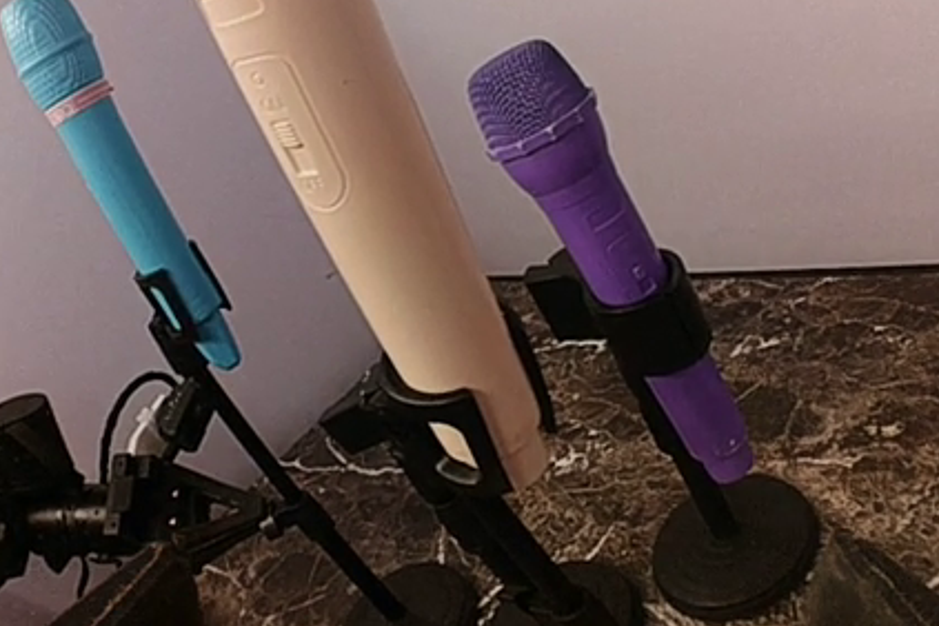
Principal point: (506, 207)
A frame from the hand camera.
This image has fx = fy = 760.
<question>Describe the blue microphone's position with the gripper's fingertips as the reference point: three values x, y, z in centimetres, camera axes x forward, y right, z down.</question>
<answer>(23.4, -23.2, -13.9)</answer>
